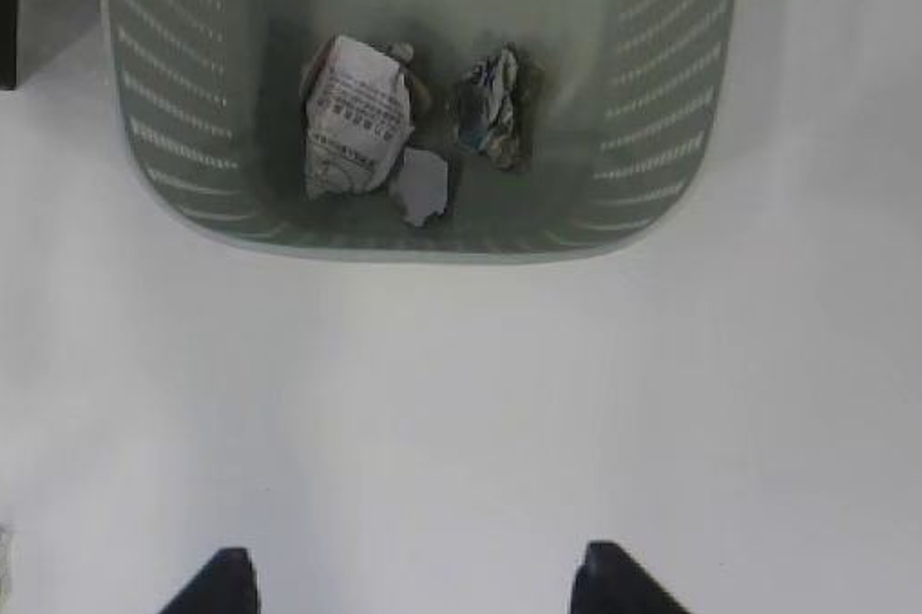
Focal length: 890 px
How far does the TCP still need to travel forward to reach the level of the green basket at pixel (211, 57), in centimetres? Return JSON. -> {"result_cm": 21}
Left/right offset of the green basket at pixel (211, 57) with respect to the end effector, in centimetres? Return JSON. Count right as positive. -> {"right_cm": -6}
